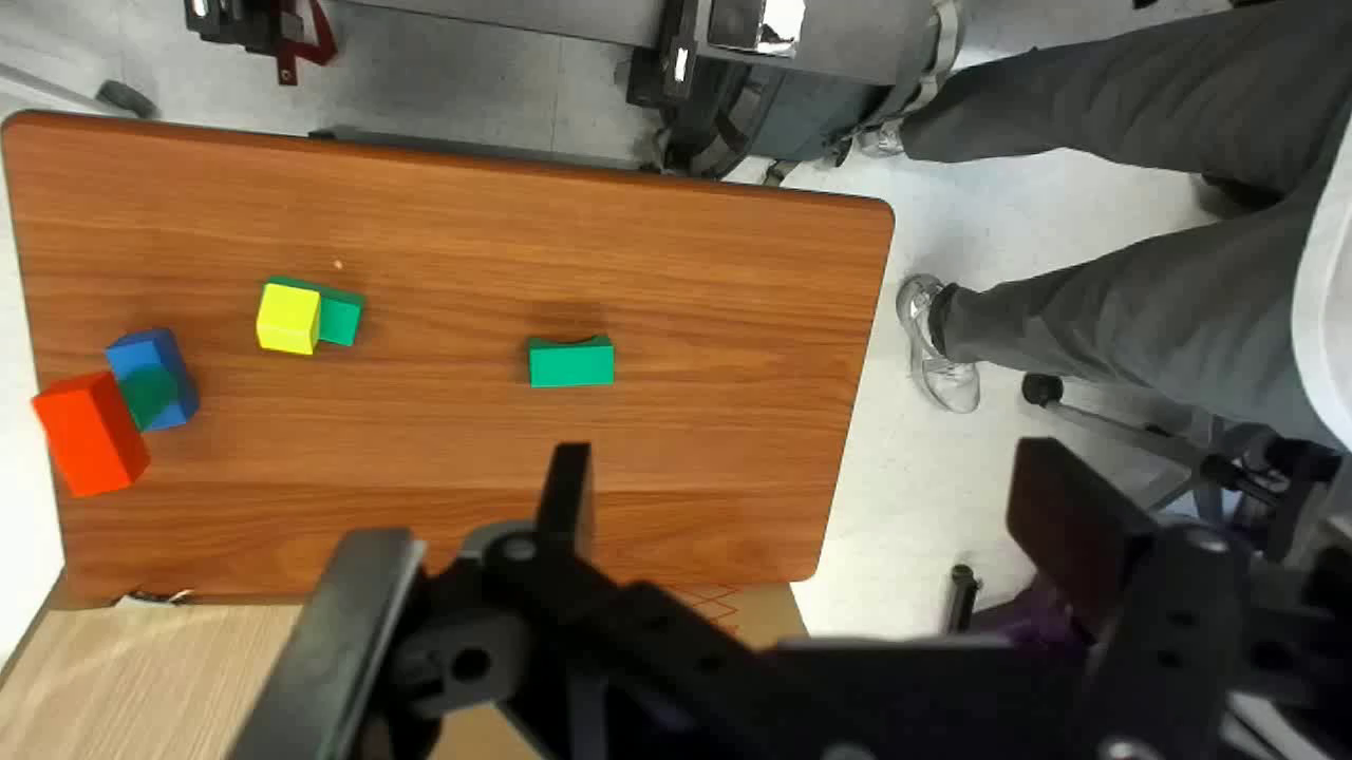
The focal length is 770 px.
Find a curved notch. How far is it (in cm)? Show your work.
Pixel: (571, 365)
Endpoints: (528, 363), (615, 360)
Apparent size = √((615 - 528)² + (363 - 360)²) = 87 px
True size ≈ 6.0 cm
Depth = focal length × true size / apparent size = 770 × 6.0 / 87 = 53.1 cm
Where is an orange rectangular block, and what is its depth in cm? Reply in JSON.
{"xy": [91, 434], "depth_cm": 40.5}
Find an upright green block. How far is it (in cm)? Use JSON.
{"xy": [150, 397], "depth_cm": 47.6}
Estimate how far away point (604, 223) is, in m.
0.538
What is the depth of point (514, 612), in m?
0.107
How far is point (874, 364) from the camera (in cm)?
143.1
